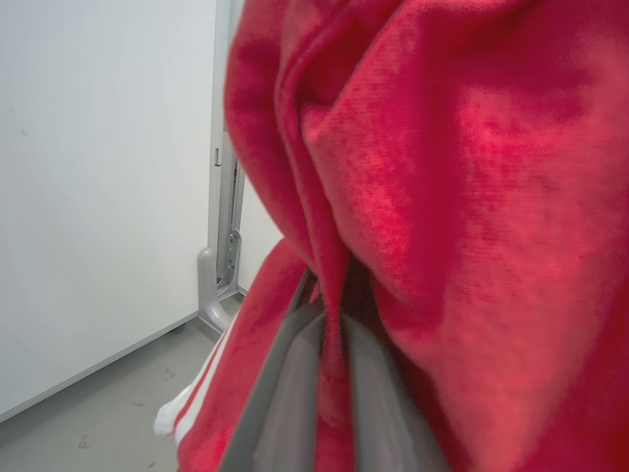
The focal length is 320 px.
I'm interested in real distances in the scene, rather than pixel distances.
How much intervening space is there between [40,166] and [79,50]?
0.15 metres

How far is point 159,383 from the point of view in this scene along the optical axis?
26.57 inches

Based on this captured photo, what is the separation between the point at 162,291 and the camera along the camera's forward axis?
25.57 inches

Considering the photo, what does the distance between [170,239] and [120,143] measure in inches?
7.99

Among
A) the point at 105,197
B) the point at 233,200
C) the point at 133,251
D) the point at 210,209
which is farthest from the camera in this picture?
the point at 233,200

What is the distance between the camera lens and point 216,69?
53.4cm

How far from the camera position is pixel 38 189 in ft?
1.35

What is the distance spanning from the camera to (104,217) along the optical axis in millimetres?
494

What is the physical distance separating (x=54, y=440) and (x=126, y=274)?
31.3 centimetres

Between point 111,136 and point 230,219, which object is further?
point 230,219

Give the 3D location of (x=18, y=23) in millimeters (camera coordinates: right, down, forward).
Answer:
(-317, -227, 329)

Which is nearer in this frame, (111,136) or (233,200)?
(111,136)

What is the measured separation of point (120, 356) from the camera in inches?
24.87

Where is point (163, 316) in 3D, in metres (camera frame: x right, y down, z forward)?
(-0.317, 0.169, 0.680)

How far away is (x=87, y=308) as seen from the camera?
533 mm

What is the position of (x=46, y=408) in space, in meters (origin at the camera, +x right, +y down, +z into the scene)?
(-0.500, 0.321, 0.586)

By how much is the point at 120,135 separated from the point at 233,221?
0.36 metres

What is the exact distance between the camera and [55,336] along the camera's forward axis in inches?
20.00

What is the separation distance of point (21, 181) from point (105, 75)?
0.555ft

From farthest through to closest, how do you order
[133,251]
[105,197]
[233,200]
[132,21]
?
[233,200] > [133,251] > [105,197] > [132,21]

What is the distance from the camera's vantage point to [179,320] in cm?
72.4

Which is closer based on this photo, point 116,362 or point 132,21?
point 132,21

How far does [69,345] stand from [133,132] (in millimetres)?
370
